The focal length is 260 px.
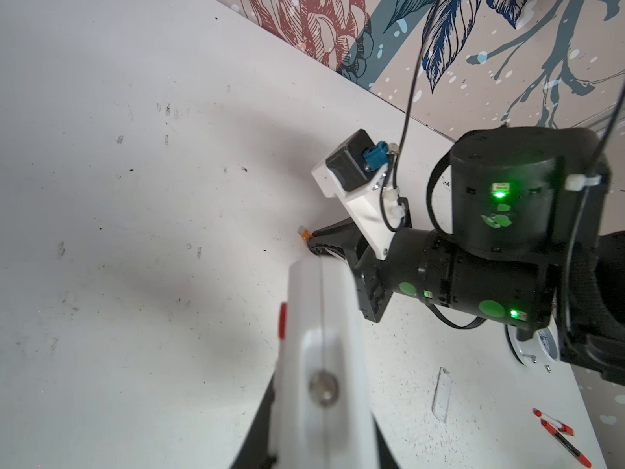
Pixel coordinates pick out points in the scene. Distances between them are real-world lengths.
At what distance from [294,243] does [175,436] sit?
7.60 inches

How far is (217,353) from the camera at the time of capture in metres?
0.24

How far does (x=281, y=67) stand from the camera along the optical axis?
412 millimetres

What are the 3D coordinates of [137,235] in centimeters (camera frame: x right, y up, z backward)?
(-15.4, -0.1, -23.2)

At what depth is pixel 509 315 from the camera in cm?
18.0

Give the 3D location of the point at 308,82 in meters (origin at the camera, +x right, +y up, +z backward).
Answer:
(-0.007, 0.236, -0.436)

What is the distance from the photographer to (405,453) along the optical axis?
30.7 centimetres

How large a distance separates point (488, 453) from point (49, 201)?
1.890 ft

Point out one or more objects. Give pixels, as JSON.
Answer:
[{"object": "remote", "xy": [320, 325]}]

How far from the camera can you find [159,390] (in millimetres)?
208

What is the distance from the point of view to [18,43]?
22.9cm

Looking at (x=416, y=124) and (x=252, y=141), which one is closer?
(x=252, y=141)

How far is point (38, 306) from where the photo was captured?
18.6 centimetres

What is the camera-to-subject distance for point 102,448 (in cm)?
18.1

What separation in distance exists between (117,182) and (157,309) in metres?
0.11

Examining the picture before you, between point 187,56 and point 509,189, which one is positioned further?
point 187,56

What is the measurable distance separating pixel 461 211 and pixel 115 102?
0.32 metres

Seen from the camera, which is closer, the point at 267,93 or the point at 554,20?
the point at 267,93
